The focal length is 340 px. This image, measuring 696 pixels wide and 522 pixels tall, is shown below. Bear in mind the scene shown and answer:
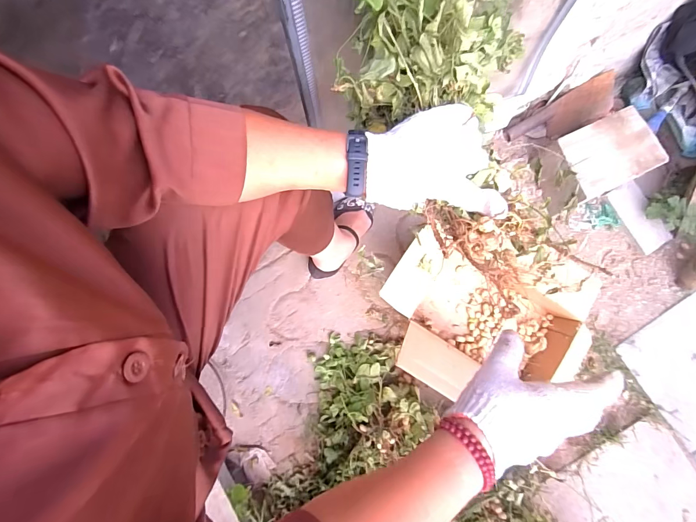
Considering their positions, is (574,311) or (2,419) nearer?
(2,419)

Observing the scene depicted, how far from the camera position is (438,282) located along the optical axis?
0.843 metres

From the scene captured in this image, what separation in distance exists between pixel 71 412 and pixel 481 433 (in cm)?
28.0

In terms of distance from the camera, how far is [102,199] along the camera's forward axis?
266mm

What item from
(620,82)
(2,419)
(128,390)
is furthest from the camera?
(620,82)

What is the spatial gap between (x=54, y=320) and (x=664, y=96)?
52.32 inches

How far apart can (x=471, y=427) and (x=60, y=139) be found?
1.207 feet

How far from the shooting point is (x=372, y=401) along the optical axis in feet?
2.393

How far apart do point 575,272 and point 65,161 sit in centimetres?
86.8

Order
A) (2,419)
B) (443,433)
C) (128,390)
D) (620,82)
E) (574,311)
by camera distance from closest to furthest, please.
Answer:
(2,419)
(128,390)
(443,433)
(574,311)
(620,82)

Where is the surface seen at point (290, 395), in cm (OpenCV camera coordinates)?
(-13.3, 31.1, 79.5)

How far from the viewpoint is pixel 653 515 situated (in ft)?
2.589

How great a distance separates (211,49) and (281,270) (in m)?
0.638

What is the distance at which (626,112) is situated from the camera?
31.77 inches

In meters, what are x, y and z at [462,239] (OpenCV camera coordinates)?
(0.108, -0.020, 0.325)

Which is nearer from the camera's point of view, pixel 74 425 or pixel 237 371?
pixel 74 425

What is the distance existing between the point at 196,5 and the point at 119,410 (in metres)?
1.106

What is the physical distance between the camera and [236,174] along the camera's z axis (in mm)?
317

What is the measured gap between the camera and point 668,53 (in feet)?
2.964

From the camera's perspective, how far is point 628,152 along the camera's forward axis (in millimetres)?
797

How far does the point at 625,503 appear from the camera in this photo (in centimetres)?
79.7

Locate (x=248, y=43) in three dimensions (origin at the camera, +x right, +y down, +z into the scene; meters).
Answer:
(-0.266, -0.582, 0.922)

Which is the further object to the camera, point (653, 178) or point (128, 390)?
point (653, 178)
